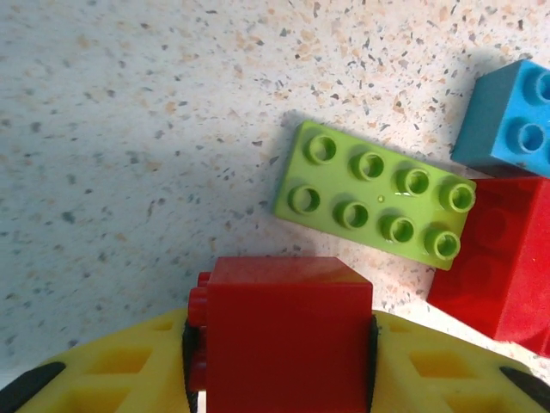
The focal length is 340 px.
Prompt: Is the lime lego at 378,206's width under 6 cm?
A: Yes B: No
Response: A

Prompt: which of the lime lego at 378,206 and the red lego at 288,332 does the camera see from farther away
A: the lime lego B: the red lego
Response: A

Prompt: Estimate the true distance between the blue lego at 508,120 and the lime lego at 378,206.
A: 2 cm B: 5 cm C: 3 cm
Response: B

